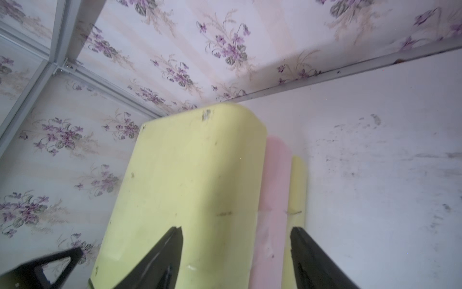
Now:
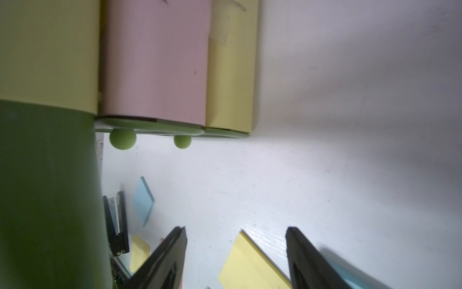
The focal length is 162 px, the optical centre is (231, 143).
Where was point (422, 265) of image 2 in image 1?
out of view
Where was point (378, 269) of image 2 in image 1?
out of view
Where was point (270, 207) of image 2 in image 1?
out of view
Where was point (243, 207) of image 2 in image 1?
out of view
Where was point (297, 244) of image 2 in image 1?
on the gripper
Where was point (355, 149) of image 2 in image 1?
out of view
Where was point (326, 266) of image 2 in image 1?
on the gripper
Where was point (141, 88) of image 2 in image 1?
out of view
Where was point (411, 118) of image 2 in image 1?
out of view
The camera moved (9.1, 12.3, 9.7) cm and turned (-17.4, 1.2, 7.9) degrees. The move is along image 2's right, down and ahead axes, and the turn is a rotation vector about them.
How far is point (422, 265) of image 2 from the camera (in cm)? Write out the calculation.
In image 1: out of view, so can't triangulate
Depth ≈ 11.6 cm
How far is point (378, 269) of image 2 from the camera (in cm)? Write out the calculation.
In image 1: out of view, so can't triangulate
Depth ≈ 13.0 cm
